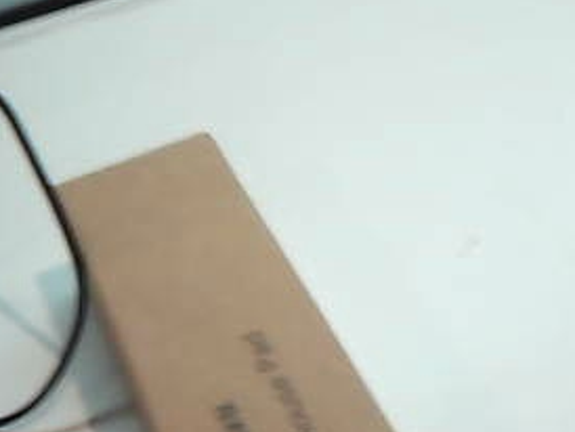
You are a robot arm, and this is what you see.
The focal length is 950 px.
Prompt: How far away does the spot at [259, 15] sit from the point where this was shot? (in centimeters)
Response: 56.5 centimeters

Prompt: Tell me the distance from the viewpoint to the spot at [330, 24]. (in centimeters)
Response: 55.5 centimeters

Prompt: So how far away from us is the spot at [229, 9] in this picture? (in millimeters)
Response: 570 millimeters

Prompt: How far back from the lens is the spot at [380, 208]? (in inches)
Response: 17.9 inches

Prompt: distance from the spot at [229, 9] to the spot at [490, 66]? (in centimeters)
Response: 16.1 centimeters

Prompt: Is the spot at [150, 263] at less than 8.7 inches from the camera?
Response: Nope

